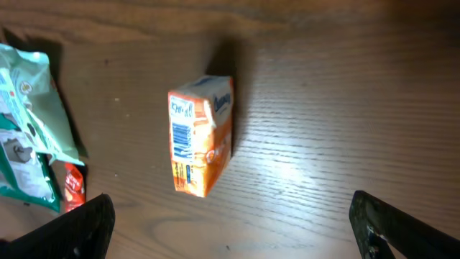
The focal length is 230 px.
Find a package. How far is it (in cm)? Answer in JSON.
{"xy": [200, 101], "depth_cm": 12.9}
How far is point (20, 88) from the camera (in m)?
0.22
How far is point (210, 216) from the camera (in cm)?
23.8
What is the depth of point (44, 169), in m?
0.31
